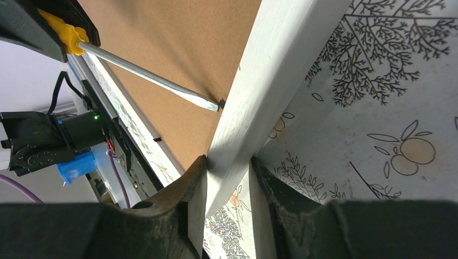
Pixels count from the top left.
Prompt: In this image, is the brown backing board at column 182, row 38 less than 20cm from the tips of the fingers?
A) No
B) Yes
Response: B) Yes

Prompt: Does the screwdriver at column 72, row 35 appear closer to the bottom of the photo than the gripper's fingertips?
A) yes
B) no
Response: B) no

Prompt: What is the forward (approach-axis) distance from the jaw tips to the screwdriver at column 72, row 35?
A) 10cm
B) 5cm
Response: B) 5cm

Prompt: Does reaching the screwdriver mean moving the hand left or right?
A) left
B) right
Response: A) left

